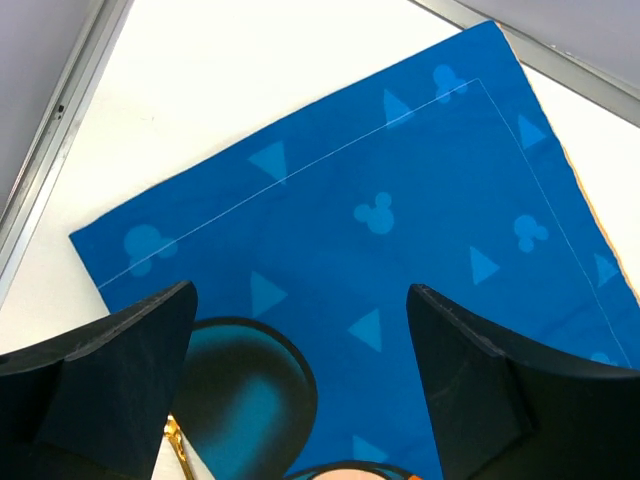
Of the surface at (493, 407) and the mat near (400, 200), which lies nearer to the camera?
the surface at (493, 407)
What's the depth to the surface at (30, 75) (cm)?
27.0 cm
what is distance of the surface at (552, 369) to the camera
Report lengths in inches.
2.6 in
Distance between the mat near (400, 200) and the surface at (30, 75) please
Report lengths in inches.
11.5 in
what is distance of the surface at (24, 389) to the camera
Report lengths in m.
0.063 m
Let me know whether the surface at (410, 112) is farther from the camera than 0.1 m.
yes
